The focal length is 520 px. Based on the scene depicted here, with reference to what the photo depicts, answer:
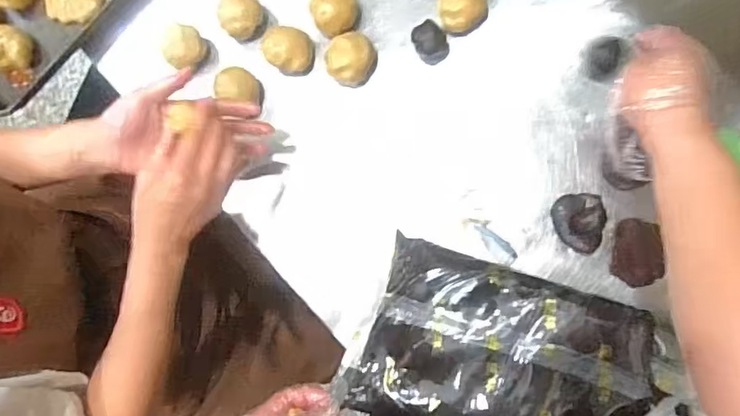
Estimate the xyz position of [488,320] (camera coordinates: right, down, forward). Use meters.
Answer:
(0.125, 0.118, 0.543)

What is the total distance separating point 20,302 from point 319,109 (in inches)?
15.26

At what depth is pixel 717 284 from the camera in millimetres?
335

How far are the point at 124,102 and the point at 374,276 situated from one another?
1.147 ft

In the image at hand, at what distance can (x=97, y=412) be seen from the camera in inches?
18.60

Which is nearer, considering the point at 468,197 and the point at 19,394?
the point at 19,394

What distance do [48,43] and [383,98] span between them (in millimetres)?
474

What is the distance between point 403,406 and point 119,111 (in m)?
0.42

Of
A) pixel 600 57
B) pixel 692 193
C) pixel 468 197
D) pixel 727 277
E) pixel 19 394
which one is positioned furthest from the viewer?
pixel 468 197

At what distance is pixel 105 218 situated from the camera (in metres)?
0.71

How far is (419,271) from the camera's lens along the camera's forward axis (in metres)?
0.57

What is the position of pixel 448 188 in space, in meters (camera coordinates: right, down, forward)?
(0.102, -0.025, 0.675)

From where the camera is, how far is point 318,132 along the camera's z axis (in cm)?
68.7

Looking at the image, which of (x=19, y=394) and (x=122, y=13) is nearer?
(x=19, y=394)

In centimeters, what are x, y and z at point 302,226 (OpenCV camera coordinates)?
(-8.9, 2.4, 69.3)

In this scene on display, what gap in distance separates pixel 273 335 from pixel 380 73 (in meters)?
0.40

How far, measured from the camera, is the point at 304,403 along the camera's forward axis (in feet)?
1.67

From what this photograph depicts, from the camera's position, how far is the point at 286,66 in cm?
63.3

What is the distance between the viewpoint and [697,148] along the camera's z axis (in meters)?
0.39

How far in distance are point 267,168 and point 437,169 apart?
218 millimetres

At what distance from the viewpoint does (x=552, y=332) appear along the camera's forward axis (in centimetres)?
52.7

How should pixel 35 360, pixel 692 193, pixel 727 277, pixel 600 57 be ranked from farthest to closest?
pixel 600 57 → pixel 35 360 → pixel 692 193 → pixel 727 277

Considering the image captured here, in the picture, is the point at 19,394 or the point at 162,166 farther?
the point at 162,166
